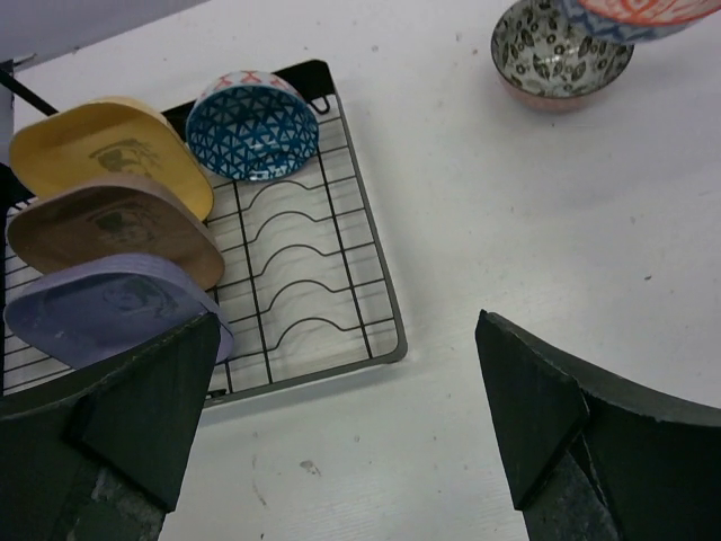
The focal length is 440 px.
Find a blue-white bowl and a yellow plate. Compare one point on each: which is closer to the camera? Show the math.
Blue-white bowl: pixel (250, 125), depth ≈ 44.0 cm
Yellow plate: pixel (107, 152), depth ≈ 39.0 cm
Depths: 39.0 < 44.0
Closer: yellow plate
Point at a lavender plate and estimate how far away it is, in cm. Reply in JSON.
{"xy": [107, 310], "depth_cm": 35.0}
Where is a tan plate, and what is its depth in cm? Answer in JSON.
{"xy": [114, 231], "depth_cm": 34.5}
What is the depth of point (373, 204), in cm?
43.2
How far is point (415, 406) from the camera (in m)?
0.373
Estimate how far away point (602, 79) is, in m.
0.395
